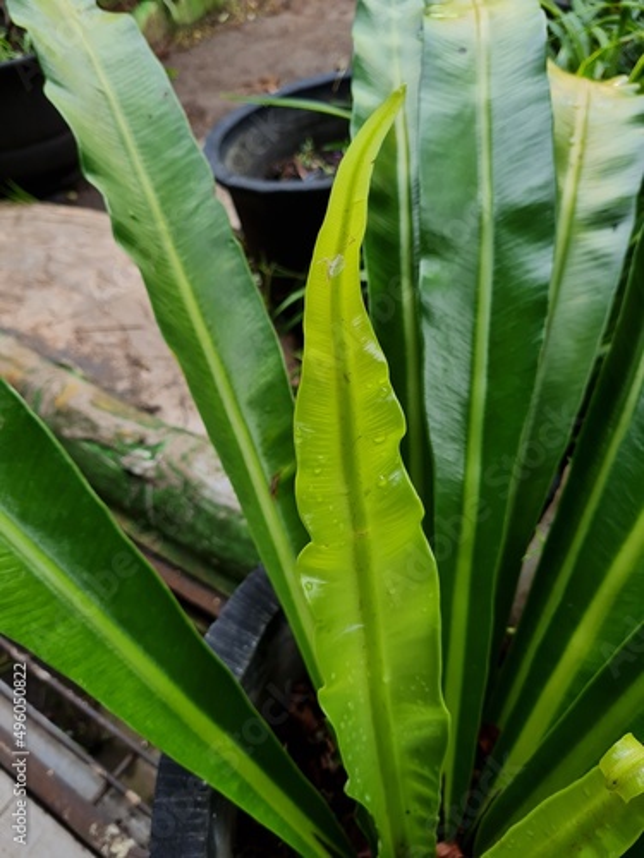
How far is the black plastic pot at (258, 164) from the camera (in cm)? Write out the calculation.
Endpoints: (345, 72), (284, 268)
Real size ≈ 36.4 cm
Size in the image = √((345 − 284)² + (268 − 72)²) = 205 px
Focal length ≈ 800 px
Depth = focal length × real size / size in the image = 800 × 36.4 / 205 = 142.0 cm
